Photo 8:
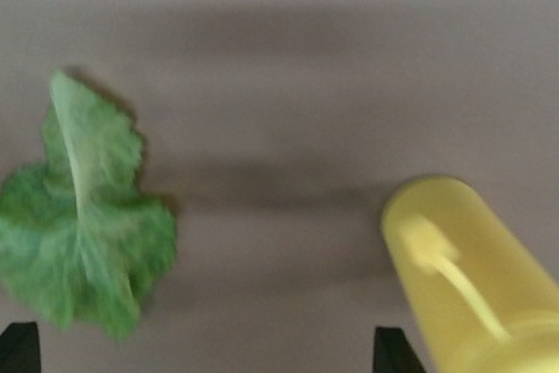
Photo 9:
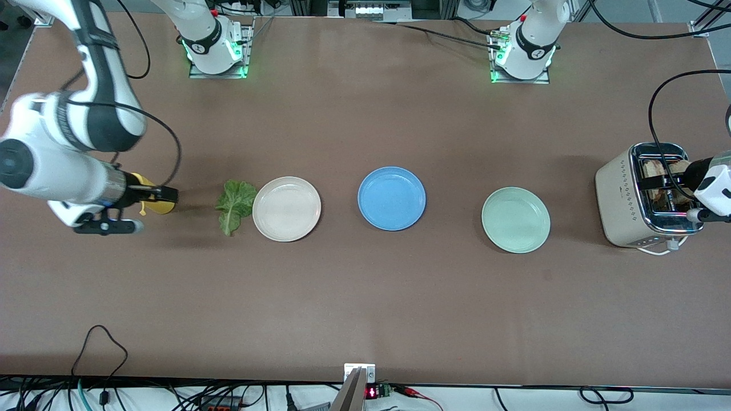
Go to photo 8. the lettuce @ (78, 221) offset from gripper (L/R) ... left 0.089 metres
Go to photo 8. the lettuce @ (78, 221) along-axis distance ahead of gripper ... 0.173 metres
